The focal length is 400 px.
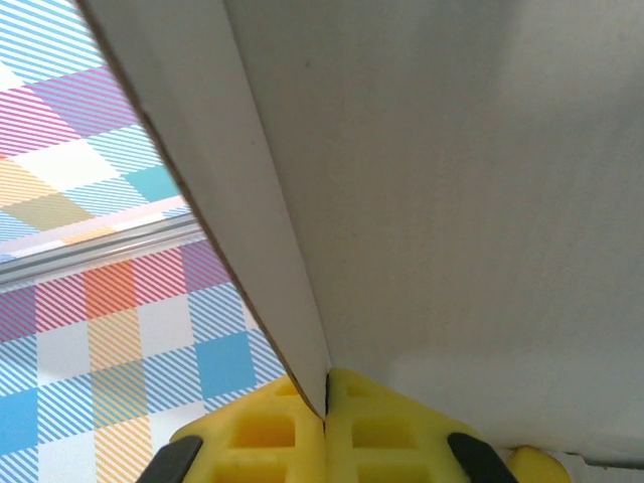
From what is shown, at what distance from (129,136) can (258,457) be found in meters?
0.501

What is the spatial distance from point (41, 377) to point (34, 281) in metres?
0.170

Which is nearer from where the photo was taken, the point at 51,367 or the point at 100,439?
the point at 100,439

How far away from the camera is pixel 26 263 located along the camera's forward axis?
0.681 meters

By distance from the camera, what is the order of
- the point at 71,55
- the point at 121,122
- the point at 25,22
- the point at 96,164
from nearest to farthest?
the point at 25,22, the point at 71,55, the point at 121,122, the point at 96,164

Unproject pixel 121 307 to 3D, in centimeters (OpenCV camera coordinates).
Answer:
(-33.4, 11.0, 67.0)

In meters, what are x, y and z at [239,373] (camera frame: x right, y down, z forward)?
(-0.122, 0.206, 0.621)

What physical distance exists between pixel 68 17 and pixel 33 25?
3.0cm

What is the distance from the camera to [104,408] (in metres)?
0.617

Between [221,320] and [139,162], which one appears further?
[221,320]

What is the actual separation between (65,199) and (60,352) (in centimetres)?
26.9

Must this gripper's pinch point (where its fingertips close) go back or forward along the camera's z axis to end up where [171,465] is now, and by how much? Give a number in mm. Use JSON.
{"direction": "back", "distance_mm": 36}

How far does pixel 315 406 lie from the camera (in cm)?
7.0

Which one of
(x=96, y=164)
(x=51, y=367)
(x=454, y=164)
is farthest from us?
(x=51, y=367)

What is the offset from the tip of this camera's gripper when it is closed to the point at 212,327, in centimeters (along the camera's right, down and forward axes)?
(-17.3, 10.4, 55.6)

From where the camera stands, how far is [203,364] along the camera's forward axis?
0.630m

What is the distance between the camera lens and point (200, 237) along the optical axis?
699 mm

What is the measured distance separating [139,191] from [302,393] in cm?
59.6

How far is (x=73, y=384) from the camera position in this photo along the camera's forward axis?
63.2cm

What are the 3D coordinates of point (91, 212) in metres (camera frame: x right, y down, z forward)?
(-0.352, -0.047, 0.610)

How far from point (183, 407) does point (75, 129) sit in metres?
0.423

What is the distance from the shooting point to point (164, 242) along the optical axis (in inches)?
27.38

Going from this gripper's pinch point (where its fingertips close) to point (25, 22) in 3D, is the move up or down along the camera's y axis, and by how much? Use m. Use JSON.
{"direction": "up", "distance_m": 0.219}

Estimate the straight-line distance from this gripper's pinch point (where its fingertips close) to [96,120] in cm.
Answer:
46.3

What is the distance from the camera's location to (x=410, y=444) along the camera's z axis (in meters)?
0.067

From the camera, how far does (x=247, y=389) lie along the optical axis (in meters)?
0.612

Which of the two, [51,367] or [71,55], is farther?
[51,367]
